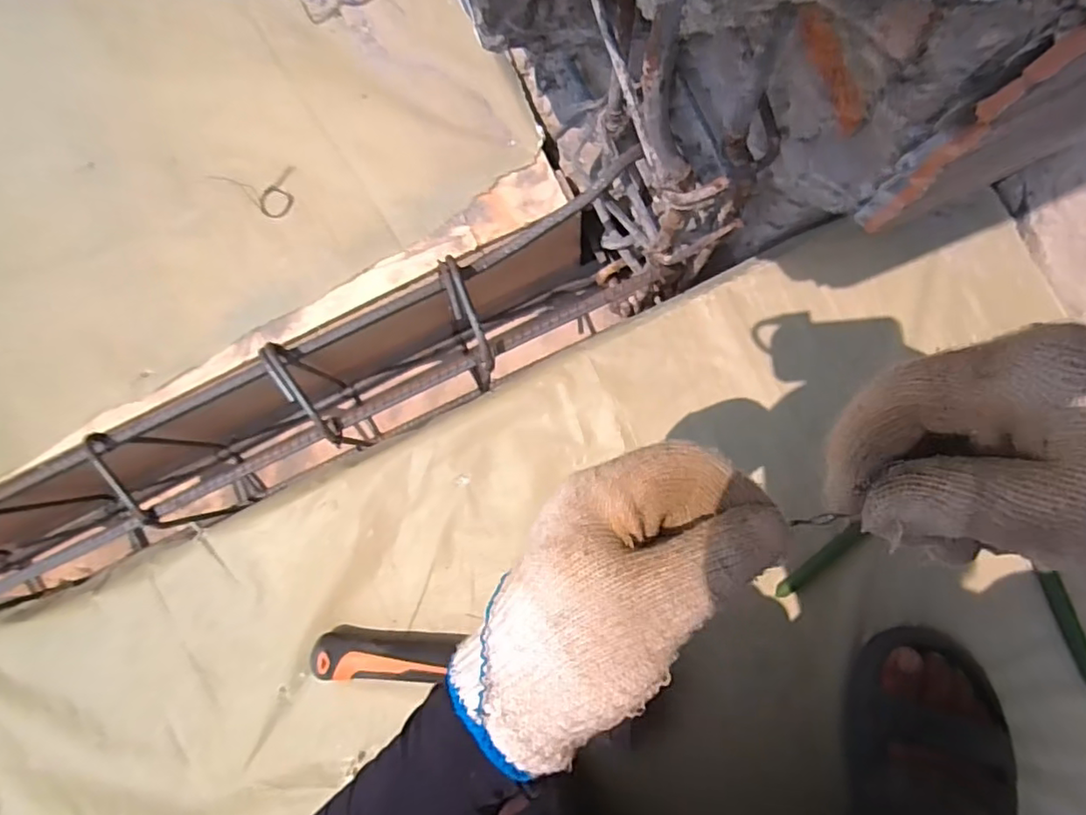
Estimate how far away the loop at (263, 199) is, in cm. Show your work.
Edges: (207, 177), (295, 167)
Actual size ≈ 8.4 cm
Size in the image = sqrt((295 - 207)^2 + (177 - 167)^2) = 89 px
Focal length ≈ 590 px
Distance = focal length * actual size / size in the image = 590 * 8.4 / 89 = 55.7 cm
